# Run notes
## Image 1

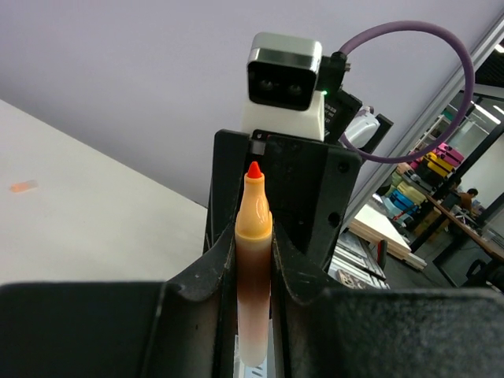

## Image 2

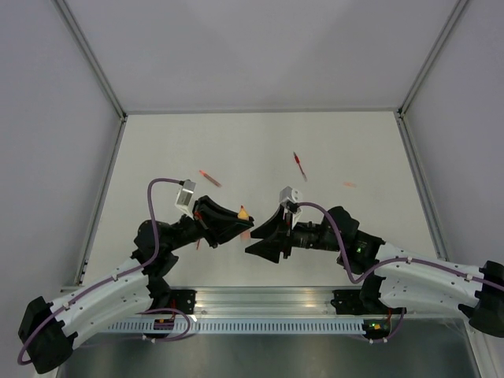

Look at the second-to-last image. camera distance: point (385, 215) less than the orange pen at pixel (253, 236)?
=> no
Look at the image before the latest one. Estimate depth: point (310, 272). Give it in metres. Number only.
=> 0.090
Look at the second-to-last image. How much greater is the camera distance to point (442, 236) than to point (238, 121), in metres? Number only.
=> 3.484
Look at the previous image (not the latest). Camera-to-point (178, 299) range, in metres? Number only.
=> 0.042
